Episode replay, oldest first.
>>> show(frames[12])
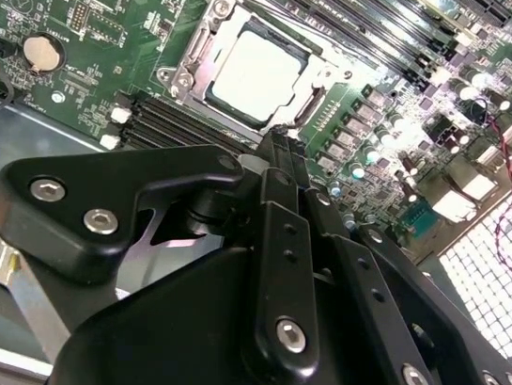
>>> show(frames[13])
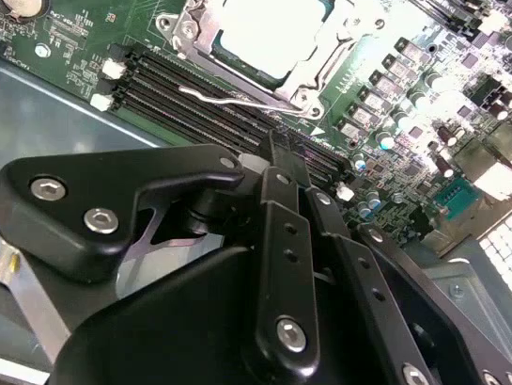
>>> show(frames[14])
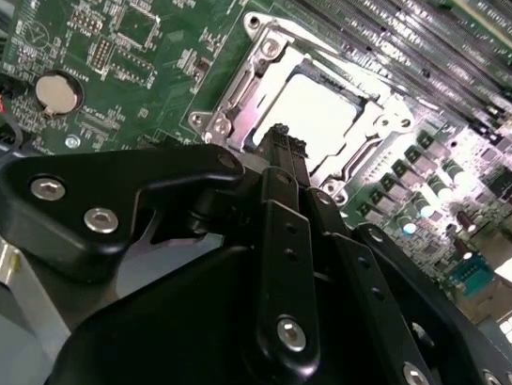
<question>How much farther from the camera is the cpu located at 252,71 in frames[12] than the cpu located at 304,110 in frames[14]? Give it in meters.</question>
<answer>0.028 metres.</answer>
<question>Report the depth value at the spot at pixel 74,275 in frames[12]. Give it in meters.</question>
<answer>About 0.069 metres.</answer>
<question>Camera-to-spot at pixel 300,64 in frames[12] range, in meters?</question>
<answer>About 0.208 metres.</answer>
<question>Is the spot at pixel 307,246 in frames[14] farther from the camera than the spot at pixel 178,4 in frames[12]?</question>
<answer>No.</answer>
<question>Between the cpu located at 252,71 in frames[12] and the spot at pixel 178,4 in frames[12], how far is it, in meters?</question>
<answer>About 0.053 metres.</answer>
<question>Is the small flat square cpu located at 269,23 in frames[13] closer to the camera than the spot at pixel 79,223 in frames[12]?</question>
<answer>No.</answer>
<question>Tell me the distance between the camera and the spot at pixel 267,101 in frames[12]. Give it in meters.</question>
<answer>About 0.221 metres.</answer>
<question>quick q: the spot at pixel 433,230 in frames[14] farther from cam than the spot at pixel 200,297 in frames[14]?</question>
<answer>Yes.</answer>
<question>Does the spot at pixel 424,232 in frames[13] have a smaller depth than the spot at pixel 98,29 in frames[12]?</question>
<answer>No.</answer>
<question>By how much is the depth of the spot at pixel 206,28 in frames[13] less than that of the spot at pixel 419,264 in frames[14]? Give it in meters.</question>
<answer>0.067 metres.</answer>
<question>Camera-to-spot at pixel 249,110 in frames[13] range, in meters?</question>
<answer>About 0.212 metres.</answer>
